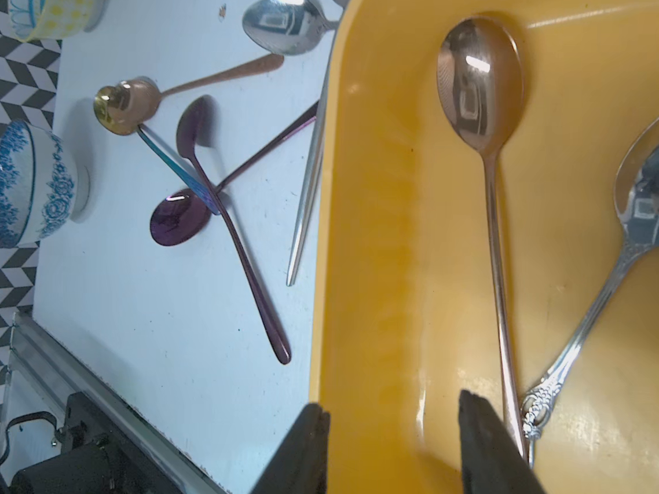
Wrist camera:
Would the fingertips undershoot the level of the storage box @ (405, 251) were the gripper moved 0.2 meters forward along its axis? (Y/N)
N
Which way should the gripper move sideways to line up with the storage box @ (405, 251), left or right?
Right
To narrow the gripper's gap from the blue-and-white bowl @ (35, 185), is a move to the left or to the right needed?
Left
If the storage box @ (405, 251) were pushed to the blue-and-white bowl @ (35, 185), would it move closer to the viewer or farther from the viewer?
Farther
